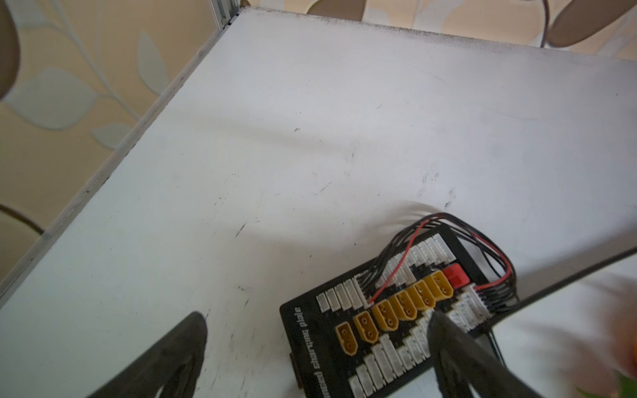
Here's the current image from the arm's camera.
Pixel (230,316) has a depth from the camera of 15.9 cm.
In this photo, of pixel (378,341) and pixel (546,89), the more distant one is pixel (546,89).
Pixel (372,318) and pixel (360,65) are 28.0 cm apart.
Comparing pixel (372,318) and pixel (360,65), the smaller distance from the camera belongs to pixel (372,318).
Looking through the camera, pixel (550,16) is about 30.5 cm away.
